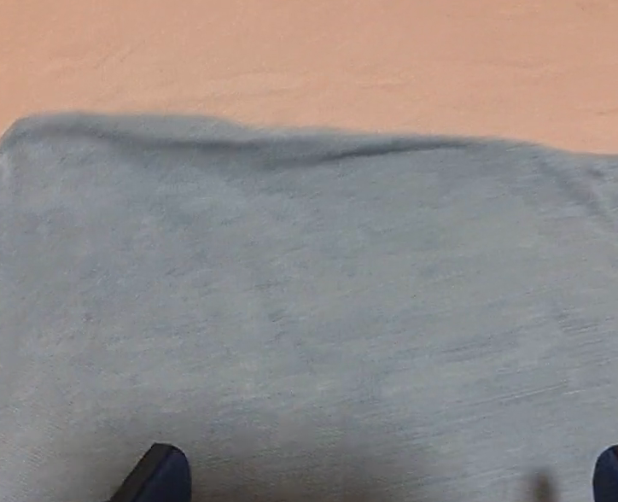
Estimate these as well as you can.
- depth reading for the spot at (591, 395): 15.2 centimeters
- farthest of the spot at (475, 73) and the spot at (523, 2): the spot at (523, 2)
- greater camera distance (the spot at (61, 399), the spot at (171, 266)): the spot at (171, 266)
- point-to-point distance the spot at (171, 266)–the spot at (523, 2): 33.1 centimeters
- the spot at (375, 349) z distance from camera: 15.7 centimeters
- camera depth of the spot at (207, 399): 14.3 centimeters
- the spot at (207, 399) / the spot at (375, 349) distance: 5.3 centimeters
